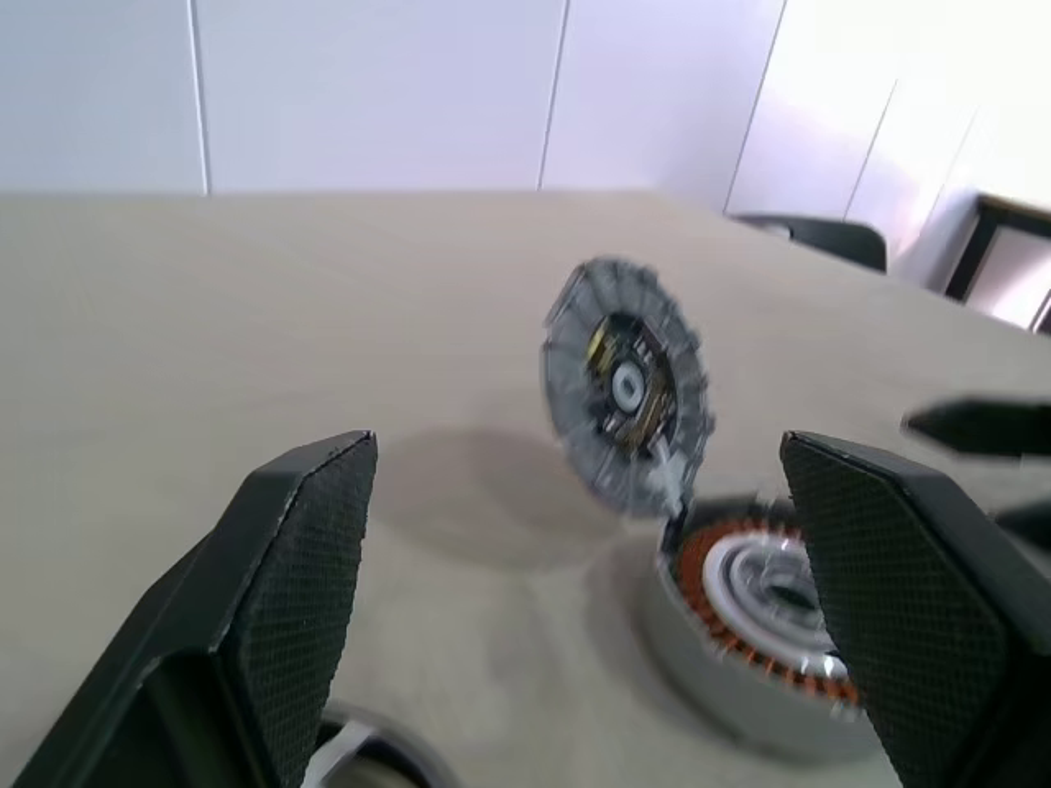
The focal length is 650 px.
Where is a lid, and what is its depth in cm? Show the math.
Pixel: (626, 384)
Edges: (603, 259), (650, 515)
Size in pixels = sqrt((650 - 603)^2 + (515 - 259)^2) = 260 px
True size: about 9.1 cm
Distance from the camera = focal length * true size / size in pixels = 650 * 9.1 / 260 = 22.8 cm
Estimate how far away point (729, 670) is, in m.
0.176
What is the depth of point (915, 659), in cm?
6.9
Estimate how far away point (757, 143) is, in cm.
98.9
